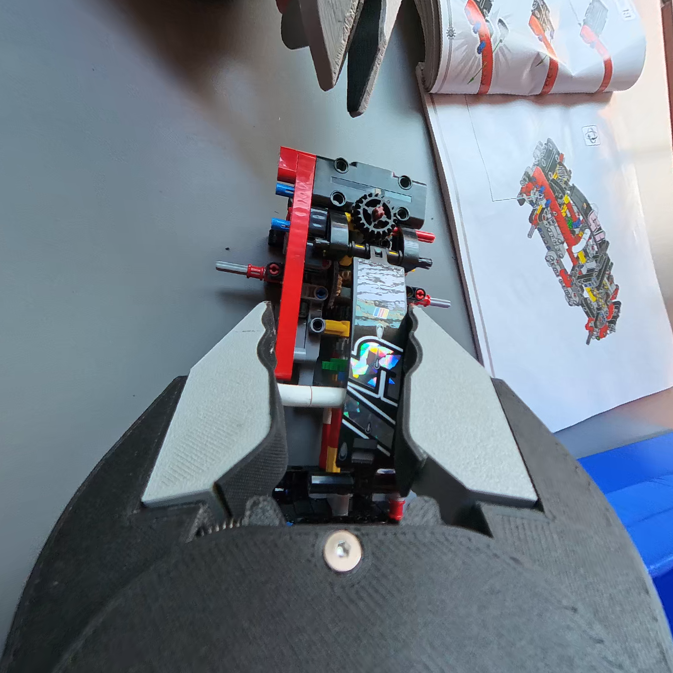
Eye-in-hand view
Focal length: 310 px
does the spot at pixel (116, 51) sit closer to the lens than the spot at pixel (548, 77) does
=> Yep.
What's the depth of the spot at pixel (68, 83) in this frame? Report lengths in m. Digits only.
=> 0.155
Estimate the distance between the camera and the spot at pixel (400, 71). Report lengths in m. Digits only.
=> 0.208
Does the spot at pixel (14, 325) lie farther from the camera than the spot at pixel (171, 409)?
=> Yep.
